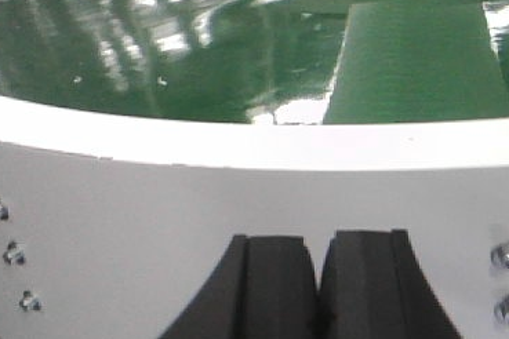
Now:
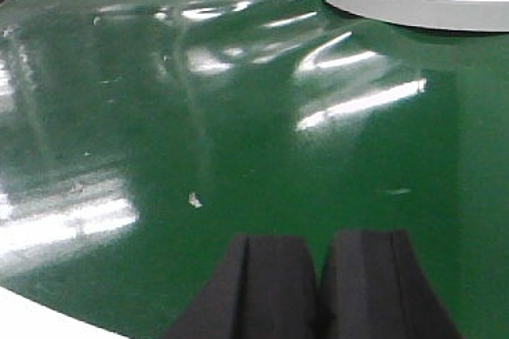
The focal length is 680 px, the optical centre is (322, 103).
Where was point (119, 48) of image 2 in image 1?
[95, 4]
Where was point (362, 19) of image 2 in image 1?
out of view
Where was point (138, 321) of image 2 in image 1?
hidden
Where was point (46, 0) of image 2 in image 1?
out of view
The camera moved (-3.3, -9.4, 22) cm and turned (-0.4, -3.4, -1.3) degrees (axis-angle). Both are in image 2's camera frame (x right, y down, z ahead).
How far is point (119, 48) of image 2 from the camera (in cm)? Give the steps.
Match in image 1: (95, 4)
Lens distortion: small
With the camera's turn undone = (95, 4) rotated by (0.4, 3.4, 1.3) degrees = (141, -4)
Disparity in y = -4 − 48 = -52 px
Pixels from centre = -4 − 103 = -107 px
Depth = (focal length × move down − pixels from centre × move ahead) / disparity = (680 × (-9.4) − (-107) × 22) / (-52) = (-6392 − (-2354)) / (-52) = -4038 / (-52) = 77.7 cm
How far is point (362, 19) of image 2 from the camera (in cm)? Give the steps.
Match in image 1: out of view, so can't triangulate
Depth ≈ 77.6 cm
